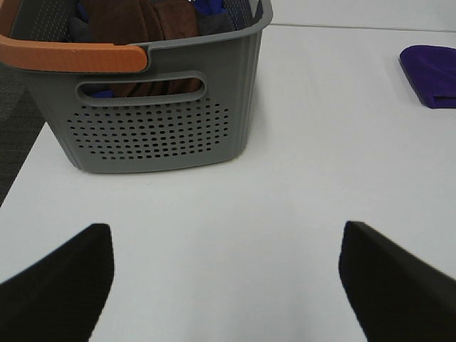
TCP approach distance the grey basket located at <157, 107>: 10 inches
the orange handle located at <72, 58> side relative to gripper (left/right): Left
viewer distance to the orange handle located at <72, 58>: 12 inches
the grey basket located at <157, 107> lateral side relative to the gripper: Left
